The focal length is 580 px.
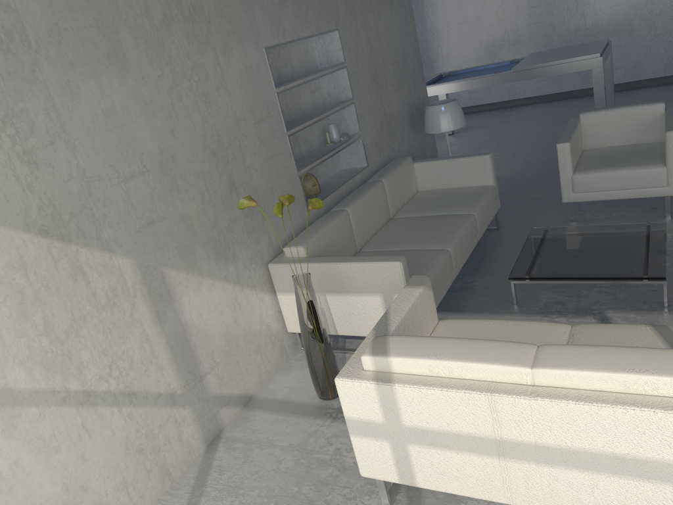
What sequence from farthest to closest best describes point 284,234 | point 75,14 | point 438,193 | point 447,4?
point 447,4
point 438,193
point 284,234
point 75,14

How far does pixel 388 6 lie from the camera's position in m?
4.74

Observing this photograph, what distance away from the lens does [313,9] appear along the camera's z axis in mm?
3737

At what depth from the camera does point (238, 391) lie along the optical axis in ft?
9.89

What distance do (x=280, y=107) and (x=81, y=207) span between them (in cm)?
148

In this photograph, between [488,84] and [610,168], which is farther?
[488,84]

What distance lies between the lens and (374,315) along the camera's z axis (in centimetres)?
301

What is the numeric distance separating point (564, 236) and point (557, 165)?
2.22 meters

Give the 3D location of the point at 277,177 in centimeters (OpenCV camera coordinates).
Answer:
(-34, -43, 336)

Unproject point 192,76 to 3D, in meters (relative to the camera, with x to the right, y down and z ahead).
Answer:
(-0.69, -0.84, 2.78)

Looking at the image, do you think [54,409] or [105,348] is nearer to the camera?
[54,409]

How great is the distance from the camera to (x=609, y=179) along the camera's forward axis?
3979 mm

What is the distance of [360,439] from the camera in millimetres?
2072

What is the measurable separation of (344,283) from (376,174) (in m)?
1.41

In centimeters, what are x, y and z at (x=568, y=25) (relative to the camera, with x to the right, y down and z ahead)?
(314, -307, 787)

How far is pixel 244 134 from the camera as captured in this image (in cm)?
311

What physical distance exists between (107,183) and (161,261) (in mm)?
422

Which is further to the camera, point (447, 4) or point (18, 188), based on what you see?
point (447, 4)

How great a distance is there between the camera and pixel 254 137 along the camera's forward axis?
3.18 m

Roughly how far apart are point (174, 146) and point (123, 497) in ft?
4.97

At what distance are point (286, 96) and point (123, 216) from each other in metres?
1.76

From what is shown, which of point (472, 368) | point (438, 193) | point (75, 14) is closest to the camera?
point (472, 368)

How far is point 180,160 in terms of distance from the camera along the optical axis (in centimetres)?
270
